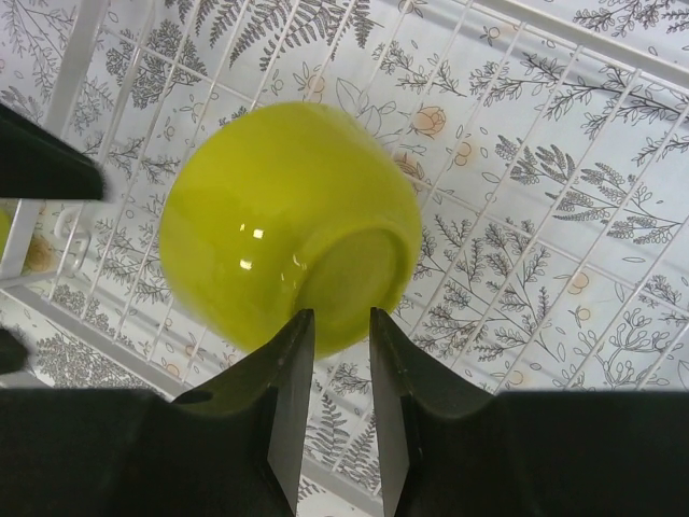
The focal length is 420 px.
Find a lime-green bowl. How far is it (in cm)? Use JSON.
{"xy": [291, 221], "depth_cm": 13.5}
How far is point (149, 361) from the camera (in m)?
0.317
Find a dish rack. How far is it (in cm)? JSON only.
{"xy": [538, 162], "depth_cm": 23.7}
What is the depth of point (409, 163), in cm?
25.3
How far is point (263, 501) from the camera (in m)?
0.071
